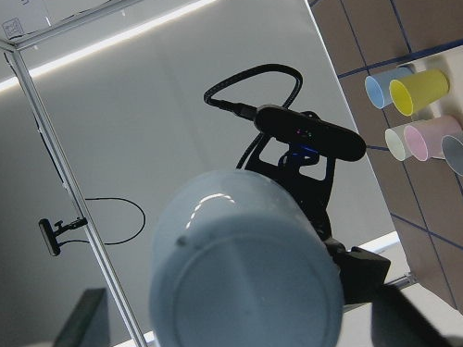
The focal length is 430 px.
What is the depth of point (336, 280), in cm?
13.3
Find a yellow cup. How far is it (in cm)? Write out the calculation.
Pixel: (414, 91)
Opposite edges: (415, 74), (424, 106)
Size in pixels = sqrt((424 - 415)^2 + (106 - 74)^2) = 33 px
Real size: about 6.4 cm
Depth = focal length * real size / size in pixels = 430 * 6.4 / 33 = 83.4 cm
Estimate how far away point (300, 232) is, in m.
0.130
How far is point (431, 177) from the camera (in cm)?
102.5
